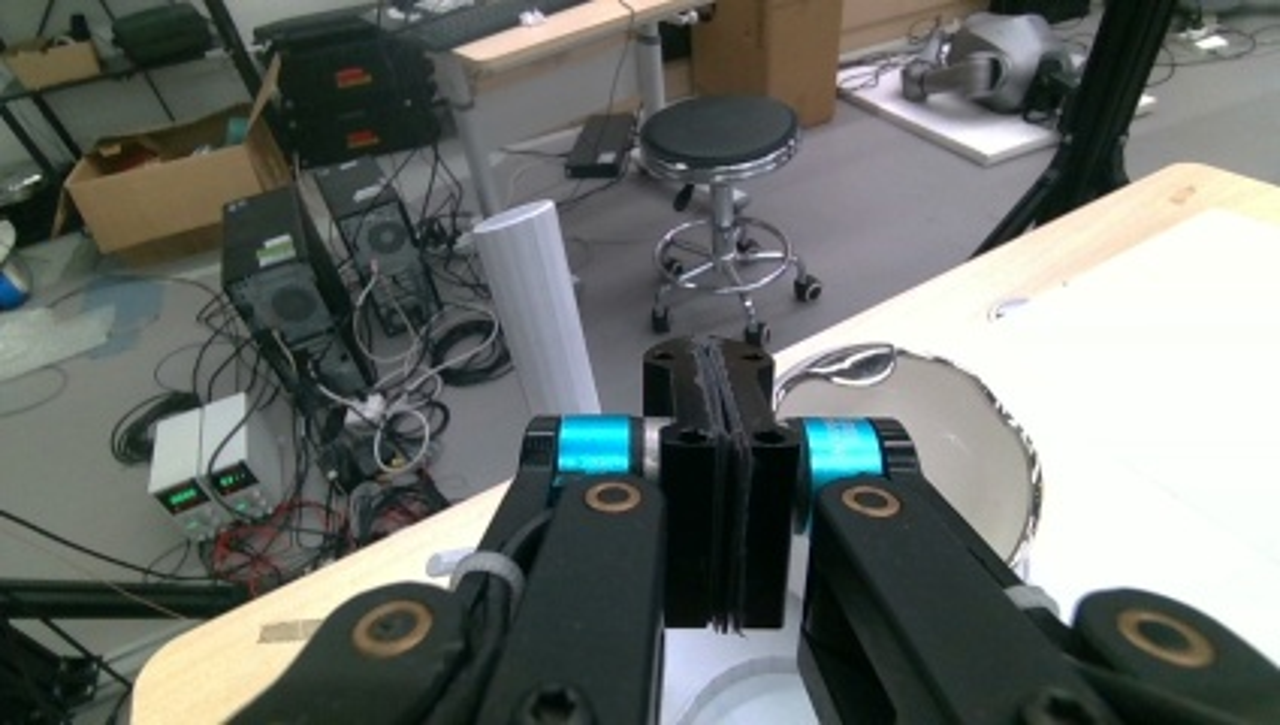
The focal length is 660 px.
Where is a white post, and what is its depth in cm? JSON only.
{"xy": [535, 312], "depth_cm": 15.8}
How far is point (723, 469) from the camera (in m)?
0.084
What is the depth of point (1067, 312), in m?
0.493
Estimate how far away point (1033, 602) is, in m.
0.063
